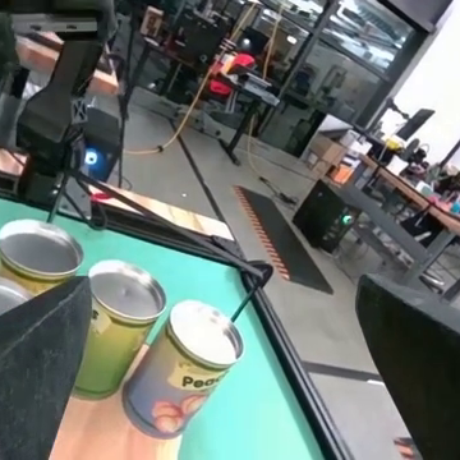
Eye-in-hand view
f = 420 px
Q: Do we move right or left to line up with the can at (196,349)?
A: left
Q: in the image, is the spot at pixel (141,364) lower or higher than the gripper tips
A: lower
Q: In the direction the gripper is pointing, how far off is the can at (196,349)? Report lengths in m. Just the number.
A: 0.168
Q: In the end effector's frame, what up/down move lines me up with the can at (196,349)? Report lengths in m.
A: down by 0.141
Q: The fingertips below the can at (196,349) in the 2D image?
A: no
